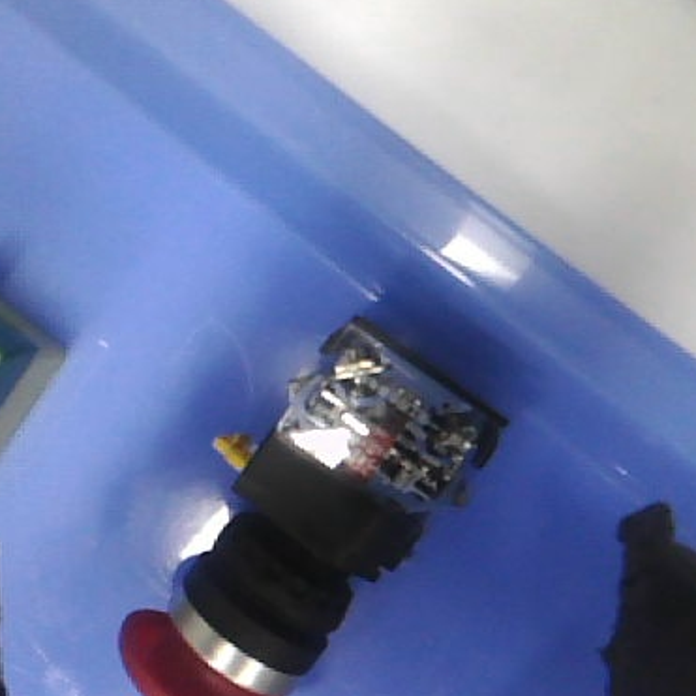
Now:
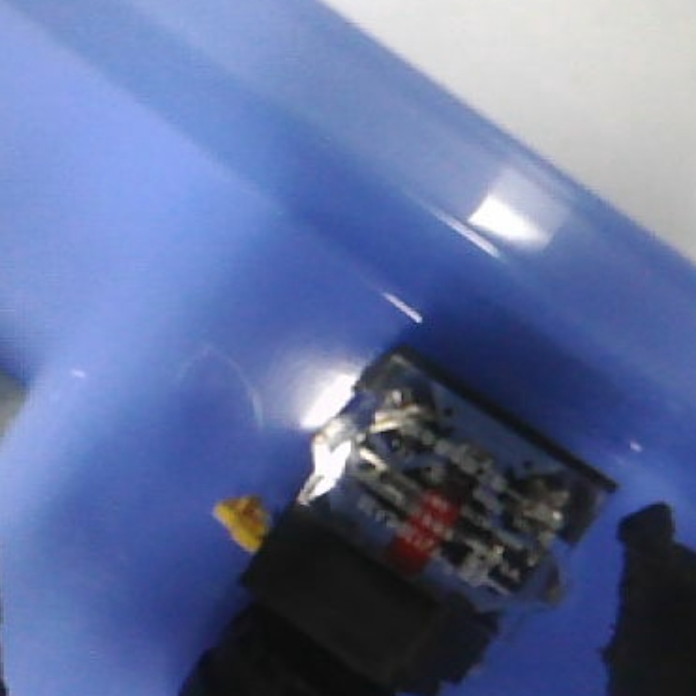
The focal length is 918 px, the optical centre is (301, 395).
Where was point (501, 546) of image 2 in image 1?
[426, 466]
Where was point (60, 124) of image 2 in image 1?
[98, 139]
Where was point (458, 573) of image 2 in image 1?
[393, 483]
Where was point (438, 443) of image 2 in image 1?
[380, 389]
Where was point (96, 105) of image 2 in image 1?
[127, 125]
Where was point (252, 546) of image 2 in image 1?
[241, 466]
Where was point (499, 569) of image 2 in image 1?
[423, 481]
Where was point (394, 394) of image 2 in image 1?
[350, 353]
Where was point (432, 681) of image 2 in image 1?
[374, 566]
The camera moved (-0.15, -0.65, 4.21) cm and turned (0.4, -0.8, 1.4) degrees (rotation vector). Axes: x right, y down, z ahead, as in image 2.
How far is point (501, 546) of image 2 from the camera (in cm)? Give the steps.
Same point in image 1: (426, 466)
Lens distortion: small
Without the rotation = (426, 466) rotated by (-0.4, 0.8, -1.4) degrees = (441, 469)
Shift in y = 469 - 546 = -77 px
Pixels from centre = 469 - 395 = 74 px
Depth = (focal length * move down - pixels from centre * move ahead) / shift = (918 * (-0.65) - 74 * 4.21) / (-77) = (-596.7 - 311.54) / (-77) = -908.24 / (-77) = 11.8 cm
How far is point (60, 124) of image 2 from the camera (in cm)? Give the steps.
Same point in image 1: (98, 139)
Lens distortion: small
Without the rotation = (98, 139) rotated by (-0.4, 0.8, -1.4) degrees = (106, 152)
Shift in x = 106 - 60 = 46 px
Pixels from centre = 106 - 301 = -195 px
Depth = (focal length * move right - pixels from centre * move ahead) / shift = (918 * (-0.15) - (-195) * 4.21) / 46 = (-137.7 - (-820.95)) / 46 = 683.25 / 46 = 14.9 cm
